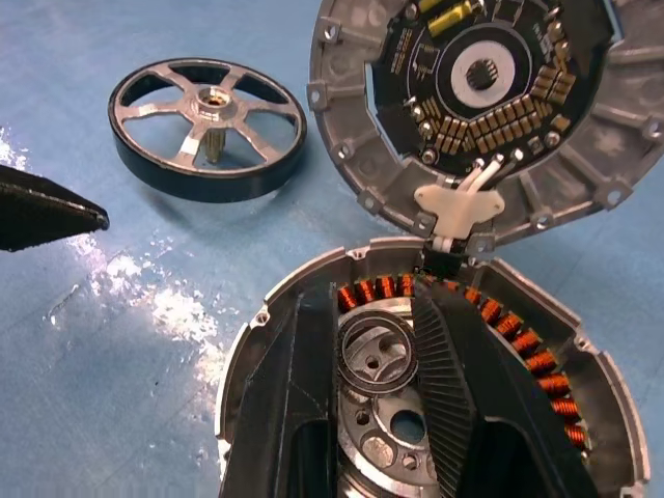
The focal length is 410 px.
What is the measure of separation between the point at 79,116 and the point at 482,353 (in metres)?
0.263

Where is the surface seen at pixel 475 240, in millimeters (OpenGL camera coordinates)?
(45, 3, -122)

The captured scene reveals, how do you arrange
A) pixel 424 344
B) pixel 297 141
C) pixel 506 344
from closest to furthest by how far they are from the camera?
pixel 424 344 → pixel 506 344 → pixel 297 141

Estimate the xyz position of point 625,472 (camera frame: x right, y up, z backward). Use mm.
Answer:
(68, -51, -93)

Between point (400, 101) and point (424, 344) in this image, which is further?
point (400, 101)

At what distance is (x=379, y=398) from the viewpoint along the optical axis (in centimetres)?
10.8

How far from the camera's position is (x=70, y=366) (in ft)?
0.484

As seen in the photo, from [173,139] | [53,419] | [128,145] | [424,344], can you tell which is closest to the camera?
[424,344]

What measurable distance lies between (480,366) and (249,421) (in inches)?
1.54

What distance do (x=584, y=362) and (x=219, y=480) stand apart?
0.110 meters

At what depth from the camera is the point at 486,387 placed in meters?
0.065

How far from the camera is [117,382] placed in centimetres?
14.3

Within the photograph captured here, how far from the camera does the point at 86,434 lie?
13.3 cm

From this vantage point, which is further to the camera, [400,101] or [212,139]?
[212,139]

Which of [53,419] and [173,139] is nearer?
[53,419]

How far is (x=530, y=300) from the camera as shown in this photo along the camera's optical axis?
11.8 cm

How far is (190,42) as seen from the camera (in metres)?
0.291

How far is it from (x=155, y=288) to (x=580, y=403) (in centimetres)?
15.1

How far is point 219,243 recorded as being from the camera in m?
0.179

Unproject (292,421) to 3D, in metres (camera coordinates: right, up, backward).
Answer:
(-0.005, -0.025, -0.061)

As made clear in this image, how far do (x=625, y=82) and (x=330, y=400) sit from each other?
0.103 metres

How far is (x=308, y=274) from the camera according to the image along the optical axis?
11.7cm

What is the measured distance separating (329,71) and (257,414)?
0.317 feet
